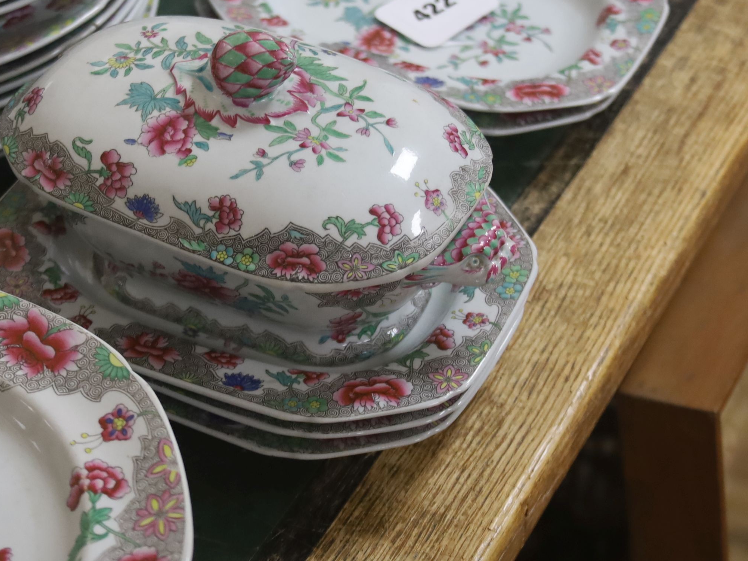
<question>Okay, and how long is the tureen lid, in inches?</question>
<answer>6.3 inches</answer>
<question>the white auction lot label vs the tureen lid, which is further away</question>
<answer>the white auction lot label</answer>
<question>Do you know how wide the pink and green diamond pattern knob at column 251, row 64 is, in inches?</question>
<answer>1.1 inches</answer>
